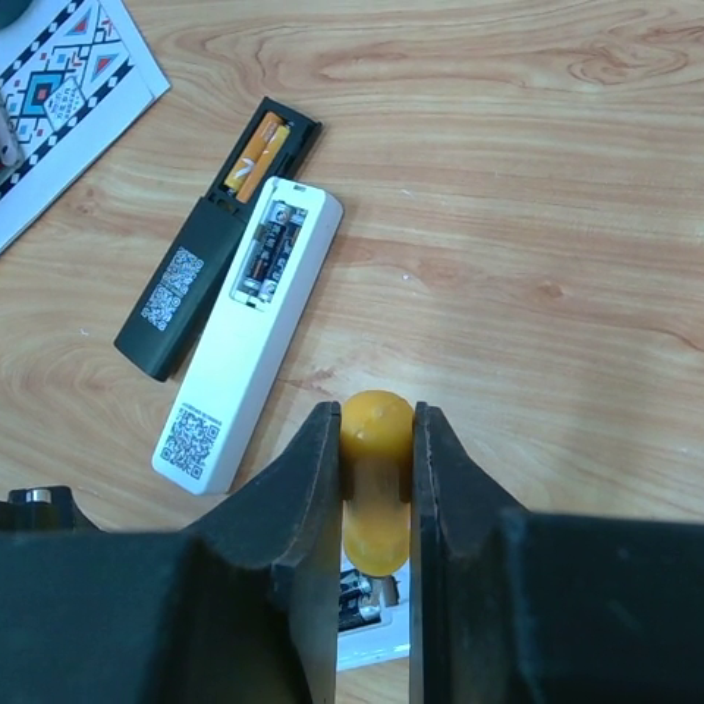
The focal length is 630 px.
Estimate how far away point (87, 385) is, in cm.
34.5
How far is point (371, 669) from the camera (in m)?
0.256
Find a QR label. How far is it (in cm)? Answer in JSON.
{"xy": [191, 439], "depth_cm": 28.6}
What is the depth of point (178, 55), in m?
0.363
